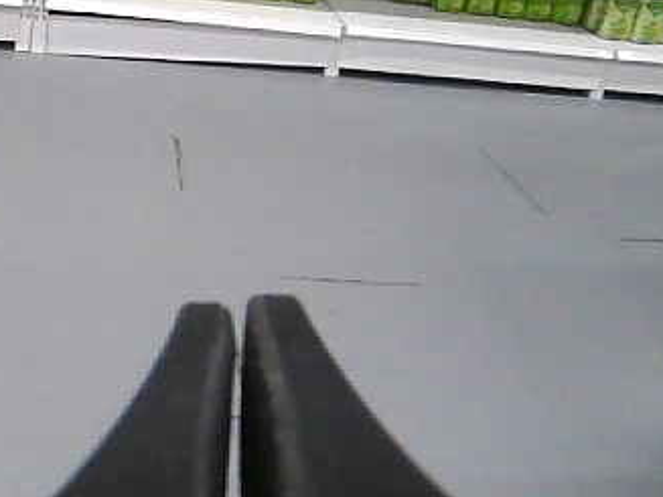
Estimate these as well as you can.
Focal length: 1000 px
Point column 513, row 120 vs point column 55, row 90: is the first one nearer the camera?
no
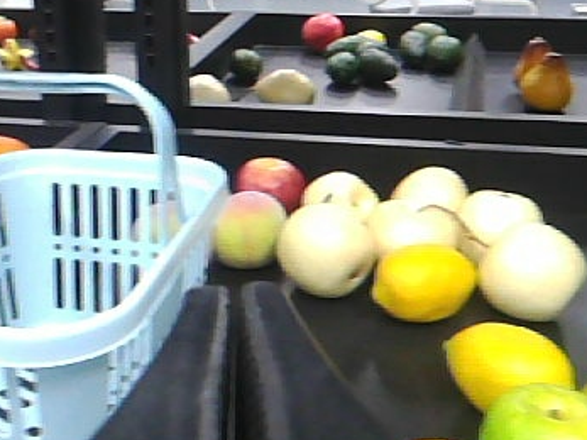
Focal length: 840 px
Point column 104, row 129 vs point column 197, row 349: is the first one nearer the camera?
no
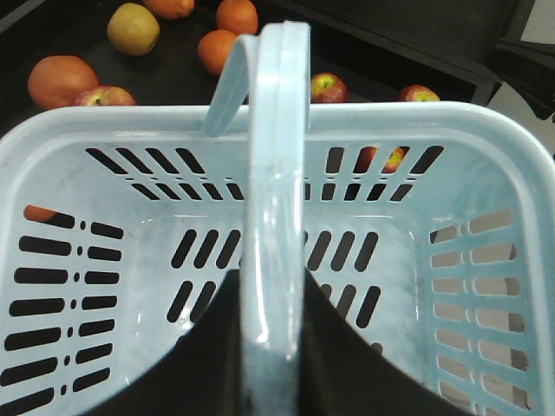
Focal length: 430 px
Point column 338, row 81 vs point column 364, row 389: is the first one nearer the camera?
no
